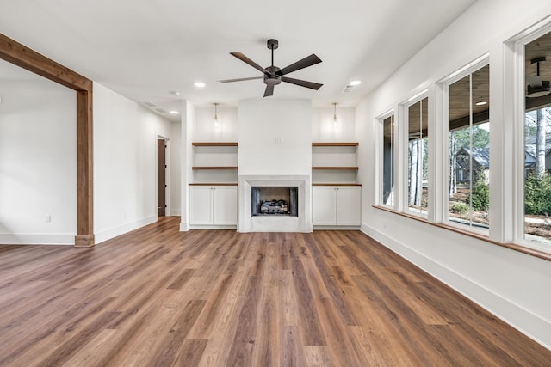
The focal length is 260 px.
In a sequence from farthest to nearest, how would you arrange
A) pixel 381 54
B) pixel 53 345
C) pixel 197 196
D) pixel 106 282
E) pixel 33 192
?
pixel 197 196
pixel 33 192
pixel 381 54
pixel 106 282
pixel 53 345

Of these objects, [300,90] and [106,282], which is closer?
[106,282]

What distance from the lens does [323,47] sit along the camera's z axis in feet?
10.6

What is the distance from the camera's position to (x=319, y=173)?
5.98 metres

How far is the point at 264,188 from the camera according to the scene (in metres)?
5.75

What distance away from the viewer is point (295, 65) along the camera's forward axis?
291 cm

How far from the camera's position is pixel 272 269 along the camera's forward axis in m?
3.13

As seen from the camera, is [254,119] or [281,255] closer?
[281,255]

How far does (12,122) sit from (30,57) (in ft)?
5.68

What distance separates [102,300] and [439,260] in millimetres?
3369

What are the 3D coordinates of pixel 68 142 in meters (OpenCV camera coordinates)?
(-3.38, -0.68, 4.27)

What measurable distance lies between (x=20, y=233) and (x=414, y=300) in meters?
5.80

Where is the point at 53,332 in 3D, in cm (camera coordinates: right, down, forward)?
(-158, 106, 186)

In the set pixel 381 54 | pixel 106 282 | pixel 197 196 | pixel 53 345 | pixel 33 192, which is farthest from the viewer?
pixel 197 196

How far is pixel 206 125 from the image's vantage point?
6066 mm

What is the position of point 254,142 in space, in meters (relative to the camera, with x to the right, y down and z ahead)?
(-0.44, -0.86, 5.44)

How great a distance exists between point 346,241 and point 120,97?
5047 mm

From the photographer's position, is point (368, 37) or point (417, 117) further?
point (417, 117)

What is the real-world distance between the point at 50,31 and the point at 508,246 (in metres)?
4.78

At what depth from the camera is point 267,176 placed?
5375 millimetres

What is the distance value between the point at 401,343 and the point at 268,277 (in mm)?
1476

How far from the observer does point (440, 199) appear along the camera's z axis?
9.68 feet

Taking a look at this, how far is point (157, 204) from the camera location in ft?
21.7
